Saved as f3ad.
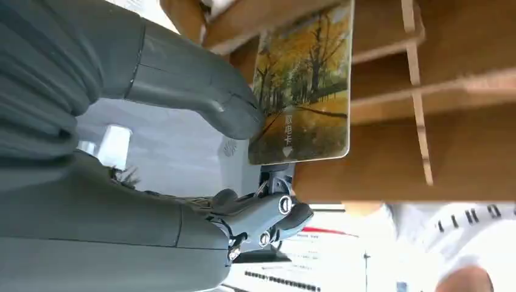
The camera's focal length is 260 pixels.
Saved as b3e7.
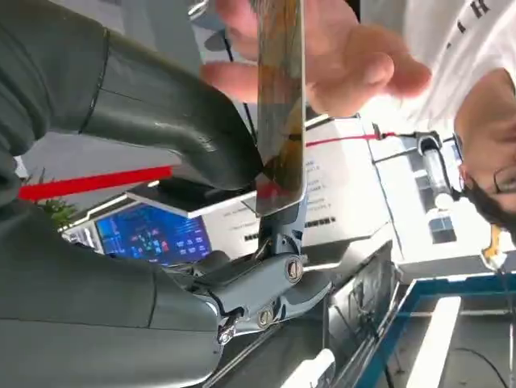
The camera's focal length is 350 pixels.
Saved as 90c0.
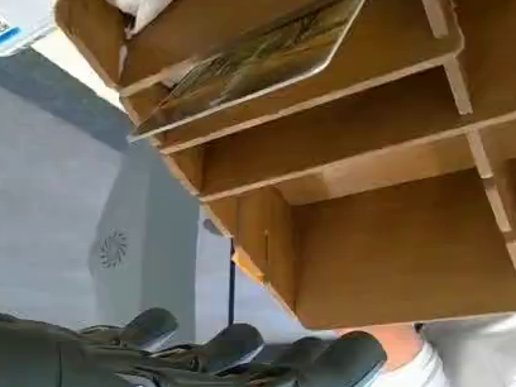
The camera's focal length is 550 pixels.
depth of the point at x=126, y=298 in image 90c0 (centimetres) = 127.4
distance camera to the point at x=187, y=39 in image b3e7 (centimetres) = 126.6
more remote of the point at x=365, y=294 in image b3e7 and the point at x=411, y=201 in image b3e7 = point at x=411, y=201 in image b3e7
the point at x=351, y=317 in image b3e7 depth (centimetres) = 287.8
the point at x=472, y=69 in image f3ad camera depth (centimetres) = 11.6
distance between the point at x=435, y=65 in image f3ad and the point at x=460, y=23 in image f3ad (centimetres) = 2.3
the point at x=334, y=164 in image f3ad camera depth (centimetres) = 22.5
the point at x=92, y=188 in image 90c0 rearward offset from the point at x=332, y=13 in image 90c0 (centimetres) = 215.2
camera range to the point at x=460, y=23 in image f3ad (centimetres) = 12.5
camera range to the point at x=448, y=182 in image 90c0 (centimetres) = 23.8
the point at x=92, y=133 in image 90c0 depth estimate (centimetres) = 186.8
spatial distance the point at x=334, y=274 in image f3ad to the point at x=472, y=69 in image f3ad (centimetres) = 580.7
